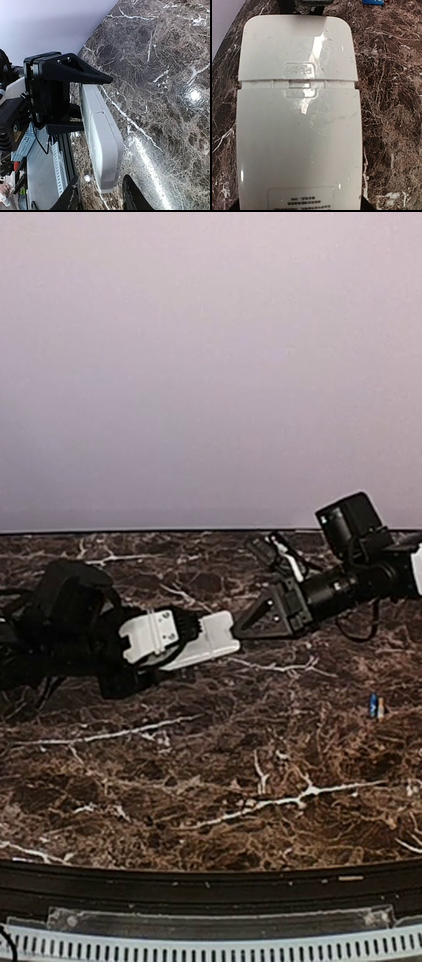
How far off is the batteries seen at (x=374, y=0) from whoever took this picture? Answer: 25.9 centimeters
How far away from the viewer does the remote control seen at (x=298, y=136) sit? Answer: 6.7 centimeters
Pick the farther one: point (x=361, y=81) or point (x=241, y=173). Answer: point (x=361, y=81)
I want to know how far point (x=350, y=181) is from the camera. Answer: 6.7 centimeters
